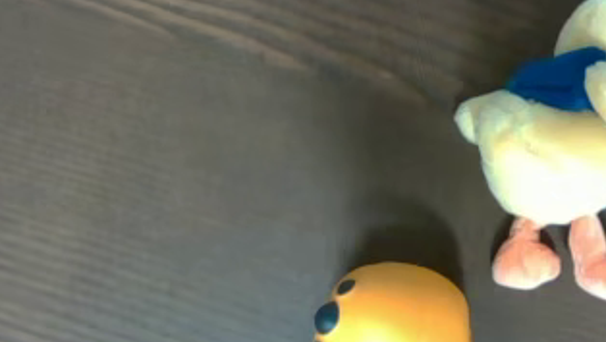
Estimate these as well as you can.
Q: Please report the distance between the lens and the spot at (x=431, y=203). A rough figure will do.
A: Approx. 12 inches.
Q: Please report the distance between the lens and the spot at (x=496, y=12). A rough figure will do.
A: Approx. 13 inches.
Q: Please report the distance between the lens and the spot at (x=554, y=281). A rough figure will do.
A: Approx. 12 inches.
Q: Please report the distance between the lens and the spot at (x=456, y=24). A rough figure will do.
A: Approx. 13 inches.
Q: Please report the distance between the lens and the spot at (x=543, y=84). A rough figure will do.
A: Approx. 11 inches.
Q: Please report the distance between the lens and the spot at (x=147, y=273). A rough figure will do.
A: Approx. 13 inches.
